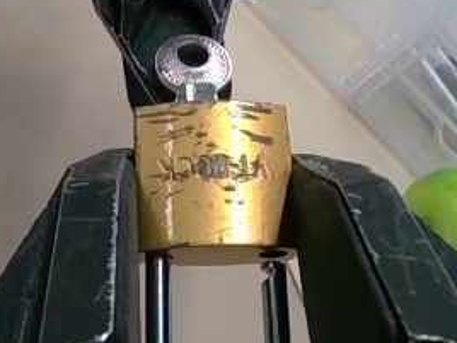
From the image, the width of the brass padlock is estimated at 2.2 centimetres.
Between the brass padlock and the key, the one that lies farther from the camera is the key.
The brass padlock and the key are 2.9 centimetres apart.
